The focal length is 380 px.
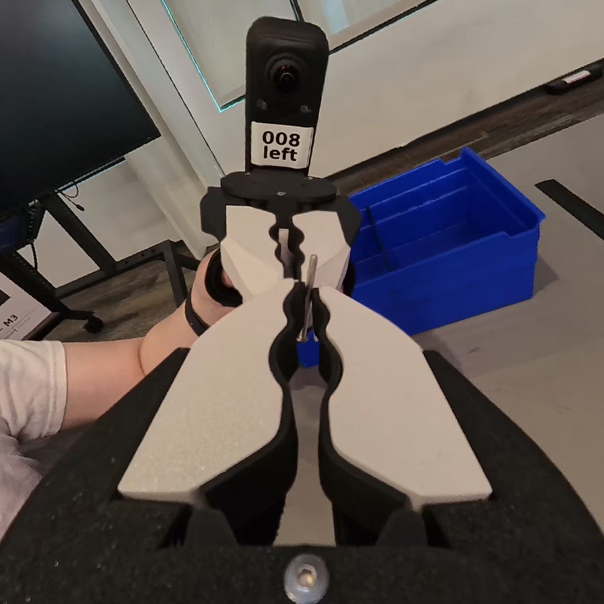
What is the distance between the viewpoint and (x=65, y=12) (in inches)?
50.28

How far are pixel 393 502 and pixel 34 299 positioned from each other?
87.2 centimetres

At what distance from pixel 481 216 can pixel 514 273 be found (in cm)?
14.5

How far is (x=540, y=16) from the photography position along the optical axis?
2310mm

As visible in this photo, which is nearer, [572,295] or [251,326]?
[251,326]

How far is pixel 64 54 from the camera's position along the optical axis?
4.387ft

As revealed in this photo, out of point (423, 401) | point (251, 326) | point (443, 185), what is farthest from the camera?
point (443, 185)

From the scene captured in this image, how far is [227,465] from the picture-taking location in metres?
0.065

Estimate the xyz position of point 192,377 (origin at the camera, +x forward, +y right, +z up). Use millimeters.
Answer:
(84, -24, -17)

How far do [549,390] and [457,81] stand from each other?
2775 millimetres

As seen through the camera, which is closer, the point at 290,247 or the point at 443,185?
the point at 290,247

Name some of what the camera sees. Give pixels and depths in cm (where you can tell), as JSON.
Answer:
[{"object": "blue parts bin", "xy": [443, 247]}, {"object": "grey table", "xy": [588, 354], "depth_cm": 32.3}]

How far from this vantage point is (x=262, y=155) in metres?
0.252

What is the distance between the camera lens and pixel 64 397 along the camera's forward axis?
431mm

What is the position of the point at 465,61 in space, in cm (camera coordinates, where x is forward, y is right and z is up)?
(244.5, 104.1, 151.5)

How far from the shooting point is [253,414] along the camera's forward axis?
76 millimetres

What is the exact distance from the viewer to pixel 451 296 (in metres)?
0.385

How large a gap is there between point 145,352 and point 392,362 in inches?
17.66
